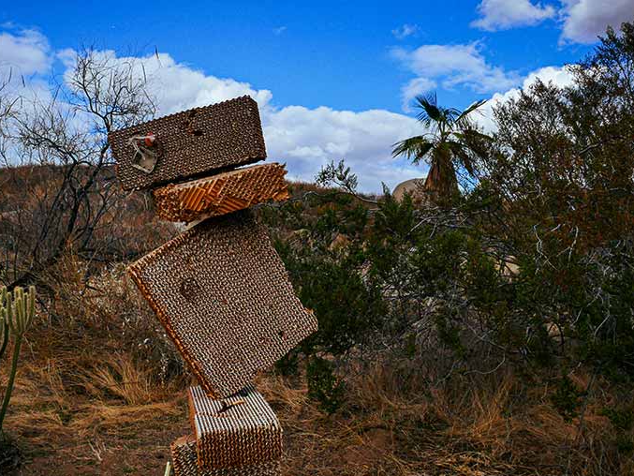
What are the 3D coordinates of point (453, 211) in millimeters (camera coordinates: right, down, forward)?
(1122, -219, 5651)

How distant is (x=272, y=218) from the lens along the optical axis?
5.53m

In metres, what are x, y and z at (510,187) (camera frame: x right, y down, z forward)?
(1.69, -0.44, 6.02)

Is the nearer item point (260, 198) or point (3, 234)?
point (260, 198)

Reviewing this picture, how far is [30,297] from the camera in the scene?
4.16 m

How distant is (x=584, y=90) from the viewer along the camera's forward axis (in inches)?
409

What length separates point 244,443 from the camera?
8.64 feet

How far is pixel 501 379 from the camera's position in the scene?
17.1 ft

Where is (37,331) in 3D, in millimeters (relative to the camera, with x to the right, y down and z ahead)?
(-2705, 903, 6591)

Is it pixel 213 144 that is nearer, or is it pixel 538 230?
pixel 213 144

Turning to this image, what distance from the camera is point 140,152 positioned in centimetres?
268

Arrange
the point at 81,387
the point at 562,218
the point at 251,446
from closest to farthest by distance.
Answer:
the point at 251,446 < the point at 562,218 < the point at 81,387

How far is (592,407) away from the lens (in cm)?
485

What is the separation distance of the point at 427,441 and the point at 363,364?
38.2 inches

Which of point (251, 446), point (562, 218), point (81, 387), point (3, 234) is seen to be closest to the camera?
point (251, 446)

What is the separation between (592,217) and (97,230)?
21.4 feet

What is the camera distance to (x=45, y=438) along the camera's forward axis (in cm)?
500

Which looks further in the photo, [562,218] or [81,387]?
[81,387]

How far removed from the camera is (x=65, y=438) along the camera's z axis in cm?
504

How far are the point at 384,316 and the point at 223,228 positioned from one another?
248 cm

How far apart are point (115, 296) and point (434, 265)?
3.29 m

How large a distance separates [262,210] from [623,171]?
2.68 meters

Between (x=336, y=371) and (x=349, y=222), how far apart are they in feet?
4.39
